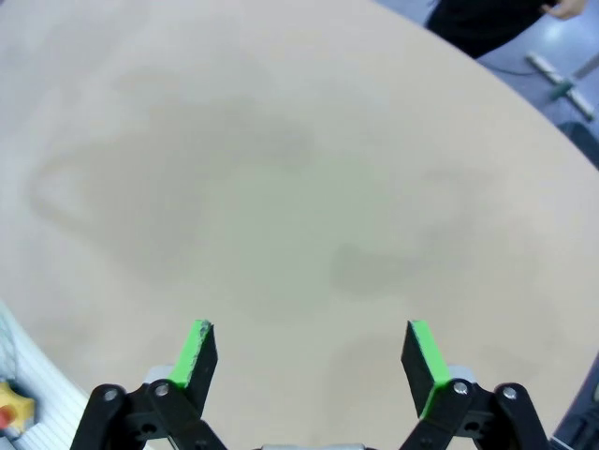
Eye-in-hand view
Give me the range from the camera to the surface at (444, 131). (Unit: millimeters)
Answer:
approx. 327 mm
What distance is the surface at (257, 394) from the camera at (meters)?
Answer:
approx. 0.31 m
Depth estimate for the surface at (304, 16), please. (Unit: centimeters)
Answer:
approx. 34 cm
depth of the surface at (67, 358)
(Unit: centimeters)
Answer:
approx. 31 cm
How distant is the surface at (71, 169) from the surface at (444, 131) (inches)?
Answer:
approx. 17 in
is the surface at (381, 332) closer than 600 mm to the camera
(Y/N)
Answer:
Y
